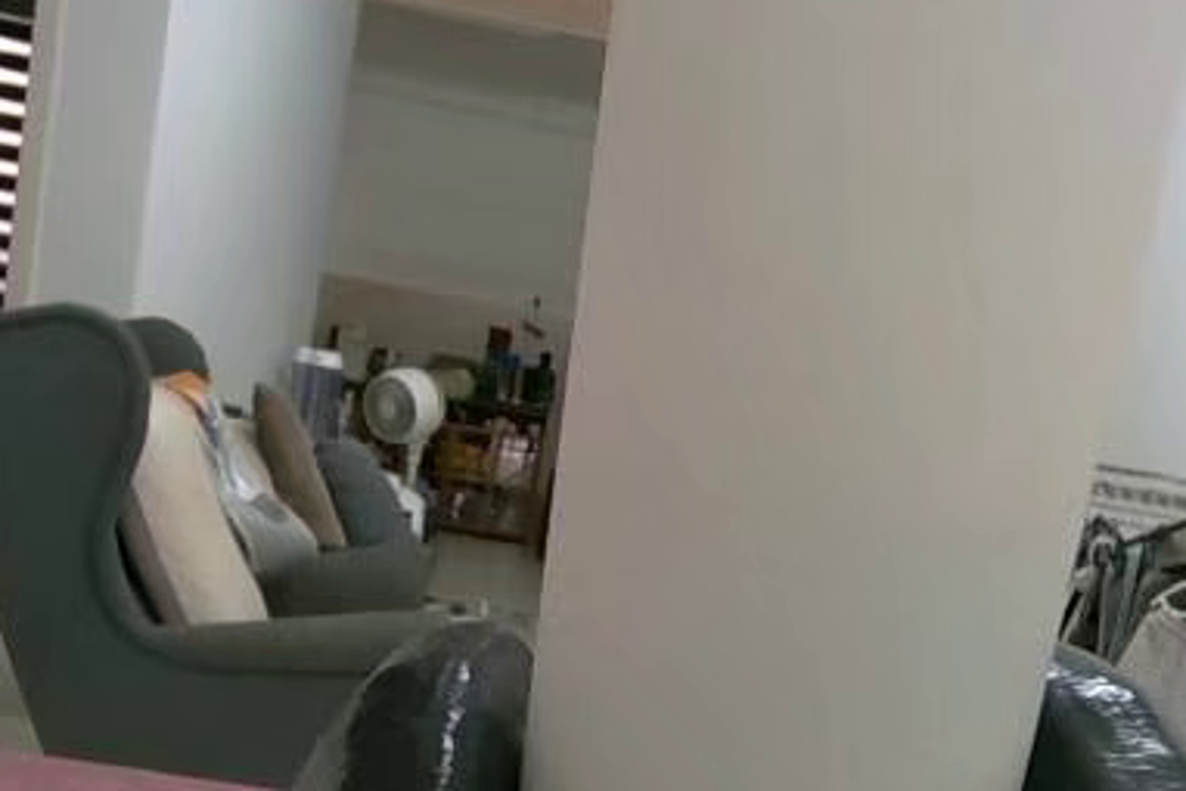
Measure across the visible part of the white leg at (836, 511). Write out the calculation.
Actual size ≈ 2.8 cm
Edges: (560, 472), (1070, 545)
Apparent size = √((1070 − 560)² + (545 − 472)²) = 515 px
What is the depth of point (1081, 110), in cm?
6.3
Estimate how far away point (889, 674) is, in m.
0.066
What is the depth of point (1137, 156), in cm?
6.5
